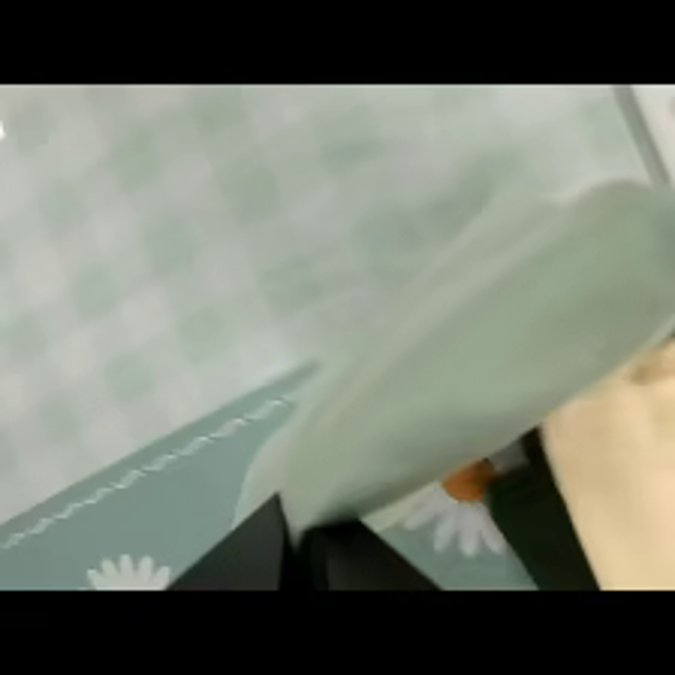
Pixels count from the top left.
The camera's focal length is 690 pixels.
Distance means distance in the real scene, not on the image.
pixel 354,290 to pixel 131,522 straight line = 289 millimeters.
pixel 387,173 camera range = 516 millimeters.
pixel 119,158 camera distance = 579 millimeters.
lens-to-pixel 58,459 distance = 638 millimeters.
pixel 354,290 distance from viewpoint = 535 millimeters.
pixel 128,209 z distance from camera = 583 millimeters.
